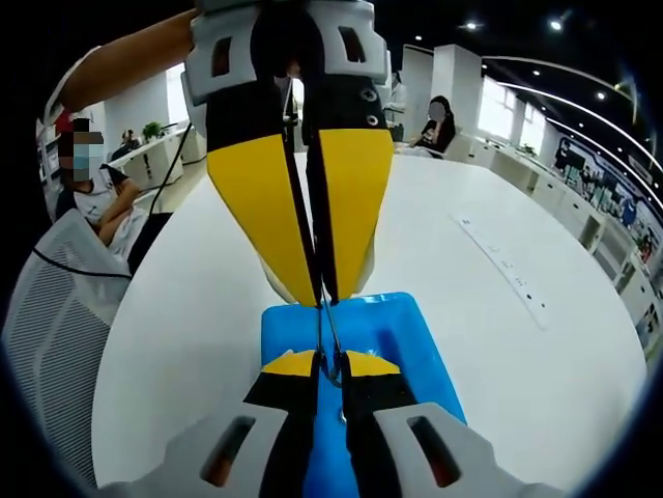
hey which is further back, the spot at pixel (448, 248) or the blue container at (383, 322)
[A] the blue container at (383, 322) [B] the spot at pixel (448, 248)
[B]
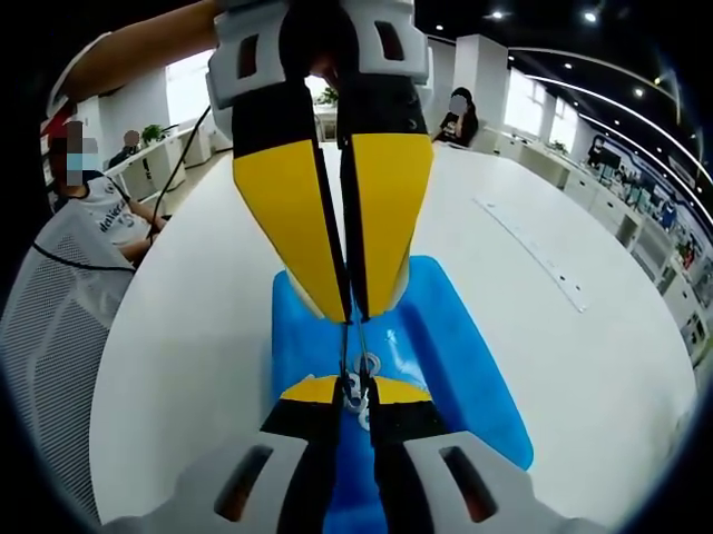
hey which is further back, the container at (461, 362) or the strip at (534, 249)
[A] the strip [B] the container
[A]
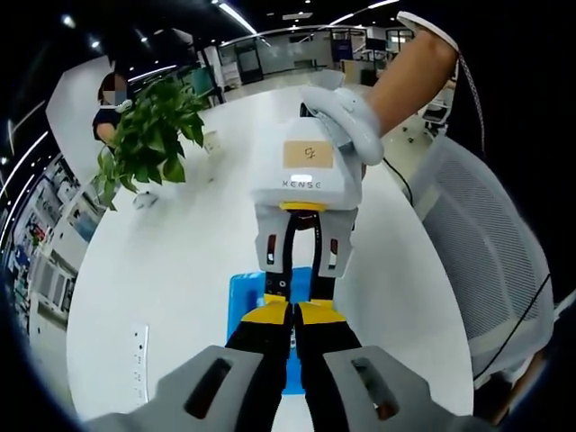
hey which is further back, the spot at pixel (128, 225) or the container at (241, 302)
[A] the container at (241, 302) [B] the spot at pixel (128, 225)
[B]
